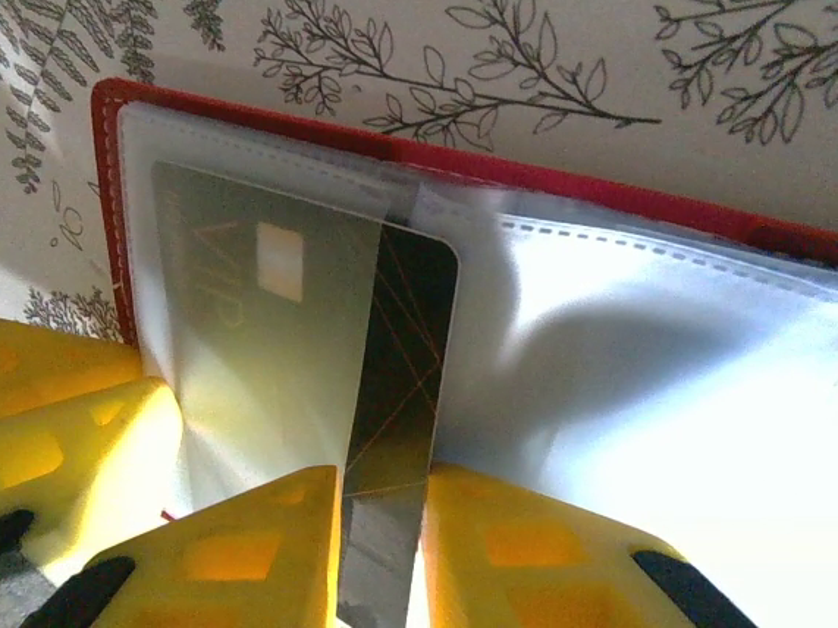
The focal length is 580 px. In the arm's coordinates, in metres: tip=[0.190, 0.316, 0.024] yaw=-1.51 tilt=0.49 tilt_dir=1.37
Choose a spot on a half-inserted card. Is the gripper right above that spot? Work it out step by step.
Half-inserted card: pixel (405, 349)
Where the gripper would land: (379, 493)
Gap right in the image ≈ 0.006 m
Gap up in the image ≈ 0.028 m
Image right, in the arm's axes = (cos(yaw), sin(yaw)) = (cos(-1.51), sin(-1.51)) = (0.061, -0.998)
Image up, in the arm's axes = (-sin(yaw), cos(yaw)) = (0.998, 0.061)
Move = gap right × image right + gap up × image up = 0.006 × (0.061, -0.998) + 0.028 × (0.998, 0.061) = (0.028, -0.004) m
New position = tip + move = (0.190, 0.316) + (0.028, -0.004) = (0.218, 0.312) m
Distance to move = √(0.028² + (-0.004)²) = 0.028 m
Lined up (within 0.02 m)? 0.028 ≥ 0.02, so no
